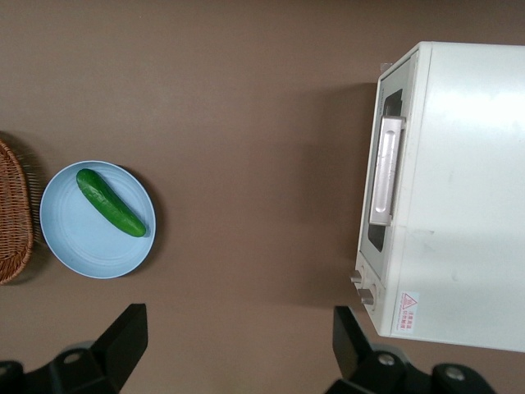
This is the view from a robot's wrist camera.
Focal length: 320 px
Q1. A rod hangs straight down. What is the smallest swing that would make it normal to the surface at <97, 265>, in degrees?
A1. 22°

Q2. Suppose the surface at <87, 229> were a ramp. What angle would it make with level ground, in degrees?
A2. 1°

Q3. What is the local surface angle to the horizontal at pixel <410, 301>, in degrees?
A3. 1°

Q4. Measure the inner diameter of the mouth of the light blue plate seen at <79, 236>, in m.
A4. 0.208m

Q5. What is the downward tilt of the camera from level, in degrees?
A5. 81°

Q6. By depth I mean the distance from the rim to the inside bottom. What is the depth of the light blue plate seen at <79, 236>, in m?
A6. 0.018m

